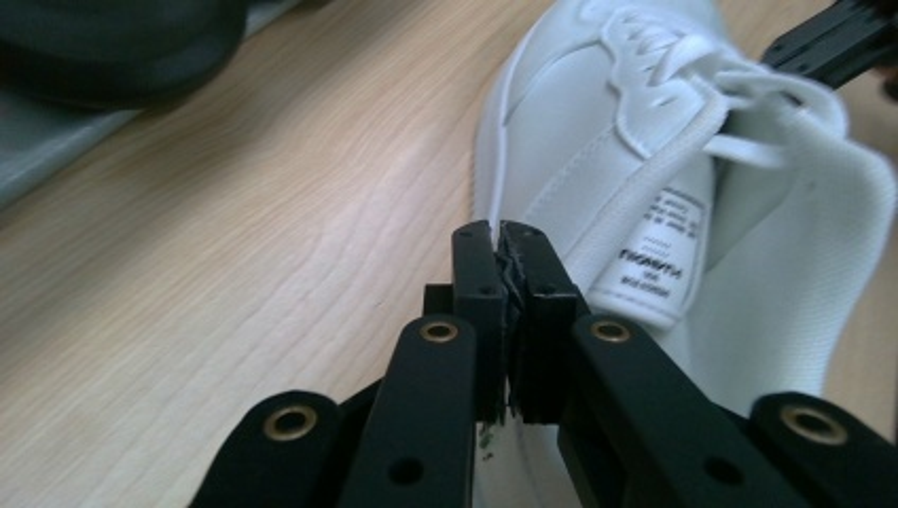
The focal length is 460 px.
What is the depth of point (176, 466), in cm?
13.6
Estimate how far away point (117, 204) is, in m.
0.162
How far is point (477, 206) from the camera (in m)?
0.185
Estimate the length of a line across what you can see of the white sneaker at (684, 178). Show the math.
Physical span ≈ 14.8 cm
Opposite edges: (518, 50), (850, 305)
Apparent span = √((850 - 518)² + (305 - 50)²) = 419 px
